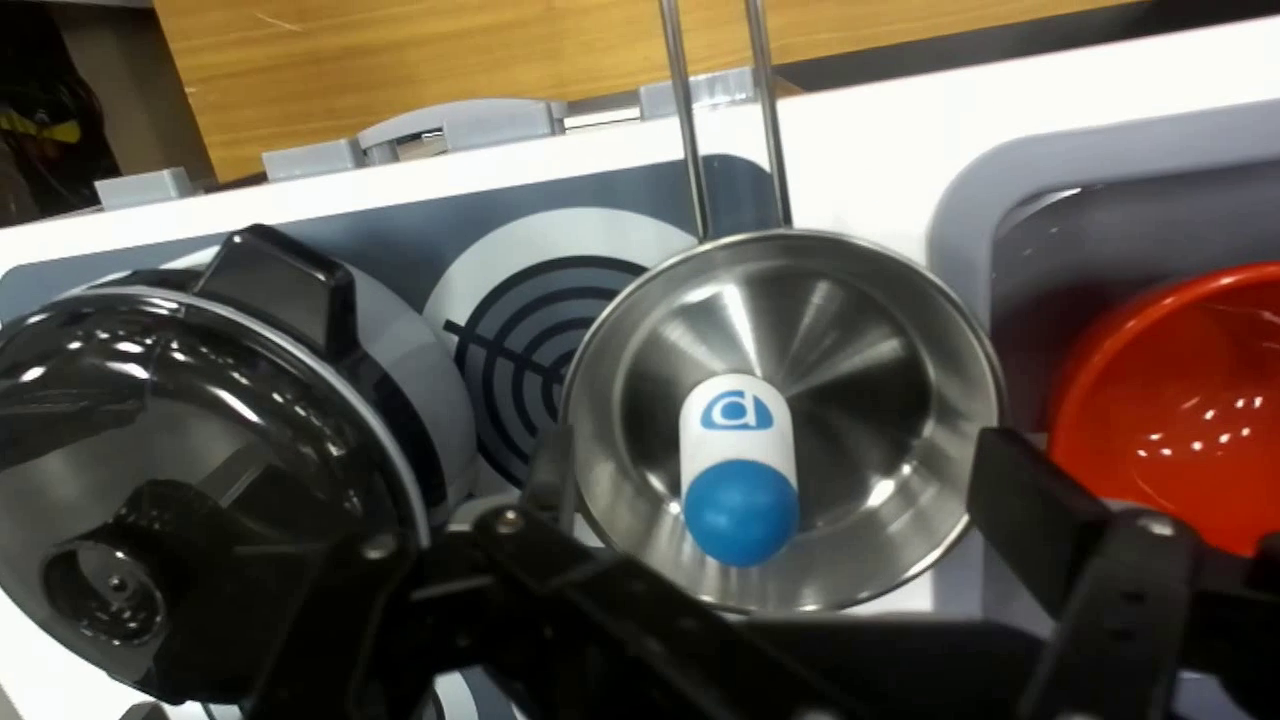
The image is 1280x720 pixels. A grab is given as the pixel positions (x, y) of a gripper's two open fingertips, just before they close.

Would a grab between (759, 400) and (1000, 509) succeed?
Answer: No

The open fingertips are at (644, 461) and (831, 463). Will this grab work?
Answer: Yes

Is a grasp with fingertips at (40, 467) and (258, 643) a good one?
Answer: Yes

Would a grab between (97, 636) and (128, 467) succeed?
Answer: Yes

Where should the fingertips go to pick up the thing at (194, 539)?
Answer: [[48, 488], [237, 639]]

